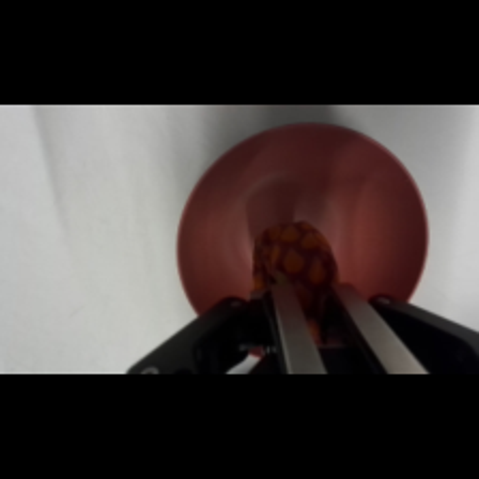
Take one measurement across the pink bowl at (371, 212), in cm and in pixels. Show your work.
Actual size ≈ 16.1 cm
Edge pixels: (182, 223), (423, 208)
Size in pixels = sqrt((423 - 182)^2 + (223 - 208)^2) = 241 px
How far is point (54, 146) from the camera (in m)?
0.220
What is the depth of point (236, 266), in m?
0.234
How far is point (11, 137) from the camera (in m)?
0.218
